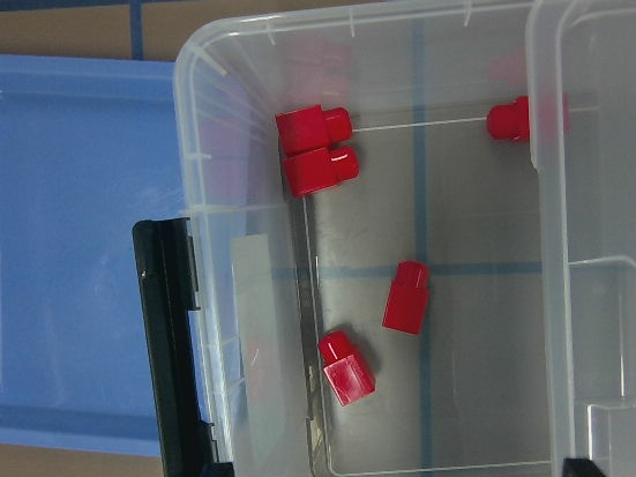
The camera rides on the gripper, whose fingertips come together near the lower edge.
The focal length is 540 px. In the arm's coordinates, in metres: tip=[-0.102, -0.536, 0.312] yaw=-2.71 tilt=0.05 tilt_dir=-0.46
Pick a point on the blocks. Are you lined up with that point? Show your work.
Blocks: at (405, 297)
Where the gripper would land: (382, 324)
Offset right in the picture: about 0.019 m
Offset up in the picture: about 0.022 m
Picture right, in the arm's axes = (cos(yaw), sin(yaw)) = (cos(-2.71), sin(-2.71)) = (-0.908, -0.418)
Picture up, in the arm's axes = (-sin(yaw), cos(yaw)) = (0.418, -0.908)
Move = offset right * picture right + offset up * picture up = 0.019 * (-0.908, -0.418) + 0.022 * (0.418, -0.908) = (-0.008, -0.028) m
Goal = tip + move = (-0.102, -0.536) + (-0.008, -0.028) = (-0.110, -0.564) m
Distance to move = sqrt((-0.008)^2 + (-0.028)^2) = 0.029 m
Lined up (within 0.02 m)? 0.029 >= 0.02, so no
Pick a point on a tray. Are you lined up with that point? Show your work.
Tray: at (75, 254)
Where the gripper would land: (382, 324)
Offset right in the picture: about -0.272 m
Offset up in the picture: about 0.060 m
Picture right, in the arm's axes = (cos(yaw), sin(yaw)) = (cos(-2.71), sin(-2.71)) = (-0.908, -0.418)
Picture up, in the arm's axes = (-sin(yaw), cos(yaw)) = (0.418, -0.908)
Move = offset right * picture right + offset up * picture up = -0.272 * (-0.908, -0.418) + 0.060 * (0.418, -0.908) = (0.272, 0.059) m
Goal = tip + move = (-0.102, -0.536) + (0.272, 0.059) = (0.170, -0.477) m
Distance to move = sqrt(0.272^2 + 0.059^2) = 0.278 m
Lined up (within 0.02 m)? 0.278 >= 0.02, so no
